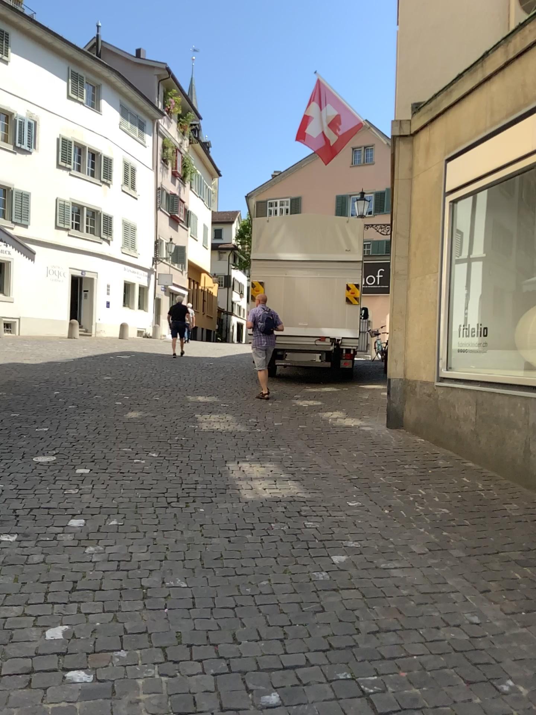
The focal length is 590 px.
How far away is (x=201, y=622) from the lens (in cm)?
267

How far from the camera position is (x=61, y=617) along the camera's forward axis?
2.63 metres

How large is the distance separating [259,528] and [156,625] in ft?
4.30

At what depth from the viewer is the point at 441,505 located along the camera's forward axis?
14.5 feet

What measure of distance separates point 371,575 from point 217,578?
2.76 ft

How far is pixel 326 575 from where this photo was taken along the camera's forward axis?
10.6ft

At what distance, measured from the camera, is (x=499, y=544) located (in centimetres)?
371

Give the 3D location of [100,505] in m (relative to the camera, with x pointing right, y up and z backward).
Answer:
(-1.16, -1.04, -4.10)

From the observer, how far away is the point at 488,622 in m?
2.81

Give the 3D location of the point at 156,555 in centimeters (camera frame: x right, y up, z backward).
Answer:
(-63, -113, -334)

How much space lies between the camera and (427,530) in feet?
12.9

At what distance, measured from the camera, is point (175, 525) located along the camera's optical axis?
382 centimetres

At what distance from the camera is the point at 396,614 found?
2846 millimetres

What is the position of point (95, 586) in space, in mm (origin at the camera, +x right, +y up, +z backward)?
(-863, -1145, -2943)

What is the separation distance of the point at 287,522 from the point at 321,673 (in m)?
1.64
